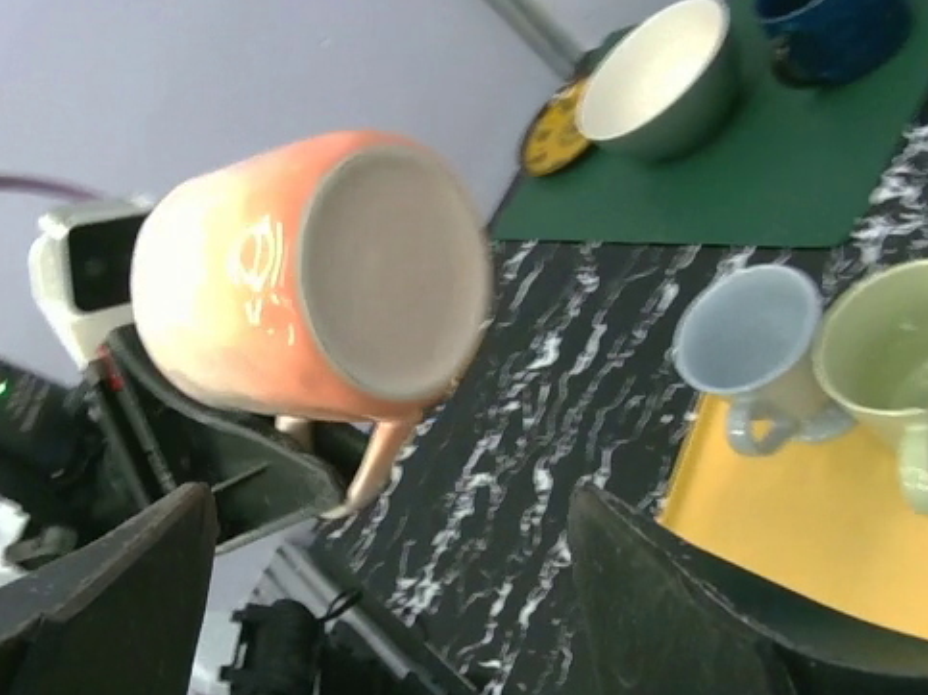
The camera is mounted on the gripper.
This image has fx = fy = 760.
Query: If the pink mug seen at (312,277) and the green mug seen at (911,348) traded places, would the green mug seen at (911,348) then be on the left or right of the pink mug seen at (312,277) in the photo?
A) right B) left
Result: B) left
Query: From the camera's view, which way, left or right, would the green mug seen at (911,348) need to slide to meet the gripper?
A) right B) left
Result: B) left
Query: If a depth map placed the green mug seen at (911,348) at the distance where the pink mug seen at (312,277) really is, would the mapped distance for the green mug seen at (911,348) be too high or too low?
A) too low B) too high
Result: A) too low
Query: If the robot kept only the left half of the image, would the part of the yellow tray seen at (817,517) still be visible?
A) yes B) no
Result: B) no
Query: Towing the green mug seen at (911,348) and the pink mug seen at (312,277) away from the lens together, is the pink mug seen at (312,277) the trailing one?
A) yes B) no
Result: A) yes
